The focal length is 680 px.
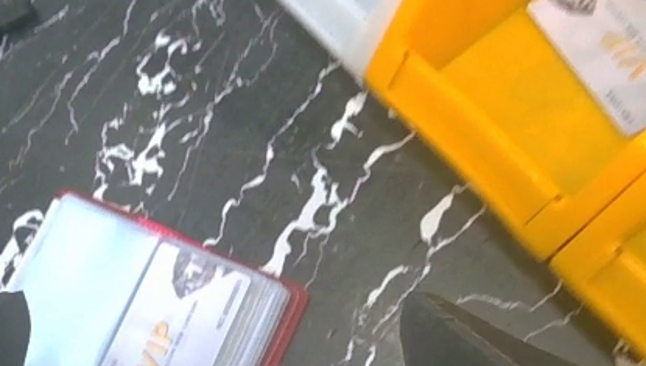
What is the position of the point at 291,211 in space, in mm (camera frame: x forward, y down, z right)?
(352, 15, -17)

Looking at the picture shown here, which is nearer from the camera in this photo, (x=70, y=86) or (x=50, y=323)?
(x=50, y=323)

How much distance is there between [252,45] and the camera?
0.394 metres

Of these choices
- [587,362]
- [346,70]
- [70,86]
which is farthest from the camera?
[70,86]

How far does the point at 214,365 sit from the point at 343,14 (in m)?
0.180

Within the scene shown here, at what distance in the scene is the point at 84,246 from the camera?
1.106 ft

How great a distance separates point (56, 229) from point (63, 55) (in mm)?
131

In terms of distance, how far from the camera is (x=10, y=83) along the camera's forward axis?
414 millimetres

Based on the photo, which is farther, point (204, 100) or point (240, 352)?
point (204, 100)

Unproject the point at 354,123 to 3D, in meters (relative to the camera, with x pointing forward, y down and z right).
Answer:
(0.365, -0.031, 0.015)

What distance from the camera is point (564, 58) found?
356mm

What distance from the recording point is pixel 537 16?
36.6 centimetres

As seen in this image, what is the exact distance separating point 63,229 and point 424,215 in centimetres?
18.6

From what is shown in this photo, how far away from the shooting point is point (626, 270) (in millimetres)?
273

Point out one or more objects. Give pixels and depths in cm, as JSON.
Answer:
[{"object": "VIP card", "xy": [172, 346], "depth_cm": 30.9}]

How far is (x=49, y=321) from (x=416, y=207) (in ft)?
0.634

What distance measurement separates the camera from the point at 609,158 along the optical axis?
334 millimetres

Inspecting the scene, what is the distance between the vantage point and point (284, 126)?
37.1 centimetres
